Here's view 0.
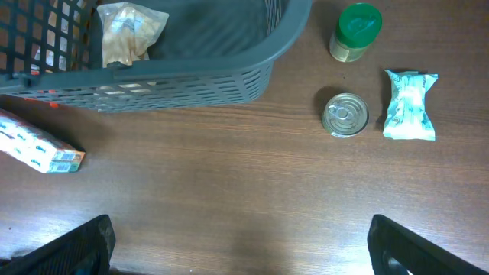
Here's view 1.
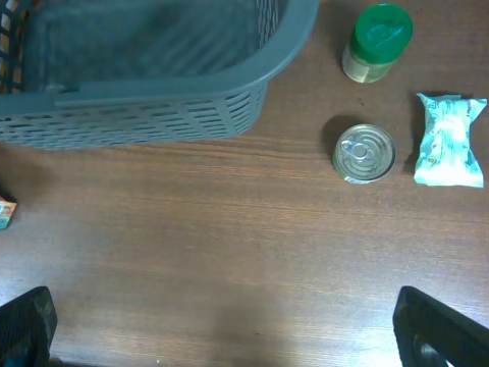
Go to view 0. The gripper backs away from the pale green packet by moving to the left.
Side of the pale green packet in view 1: right.
